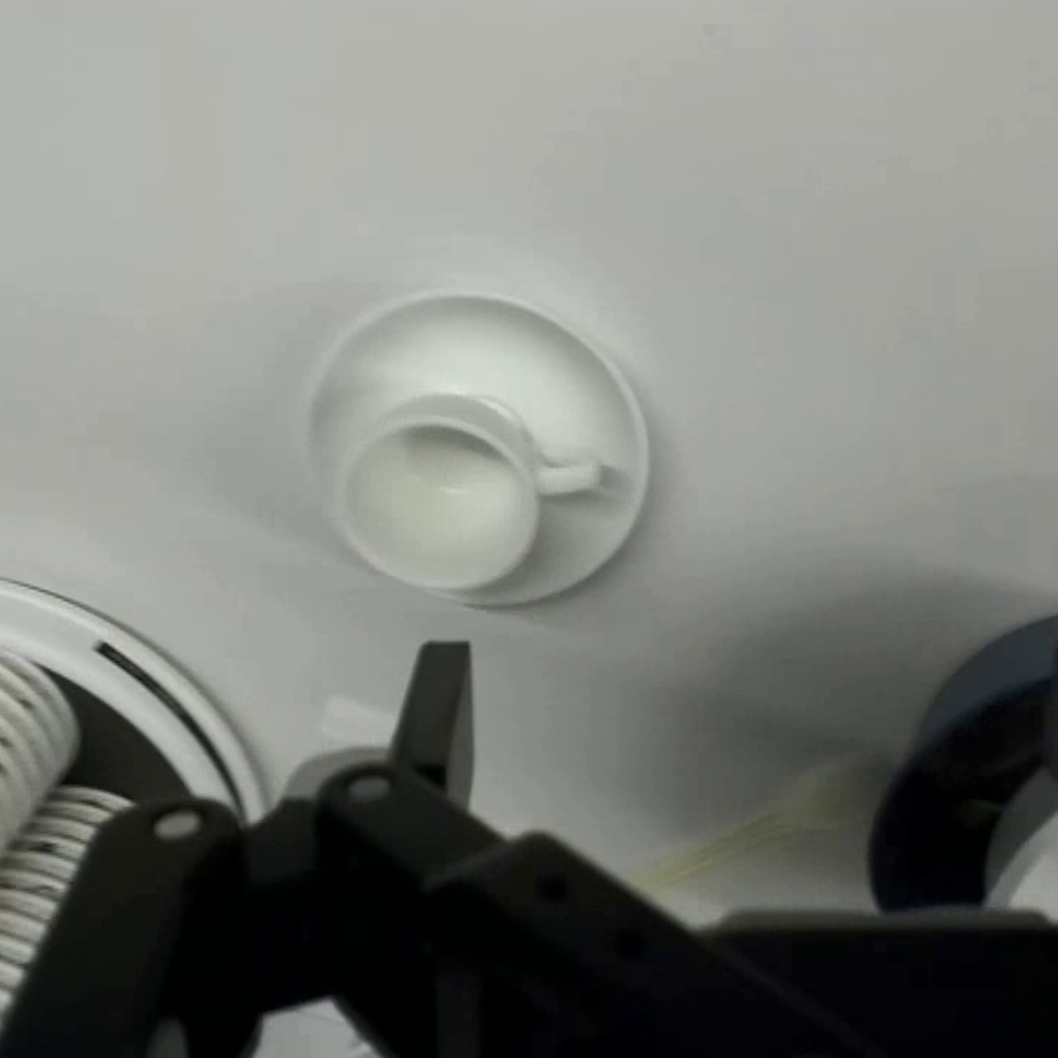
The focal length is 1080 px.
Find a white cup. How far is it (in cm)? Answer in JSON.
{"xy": [438, 507], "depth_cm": 37.3}
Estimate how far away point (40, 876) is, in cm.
42.9
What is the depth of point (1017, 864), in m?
0.34
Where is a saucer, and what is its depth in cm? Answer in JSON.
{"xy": [453, 344], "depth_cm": 37.2}
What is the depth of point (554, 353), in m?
0.37
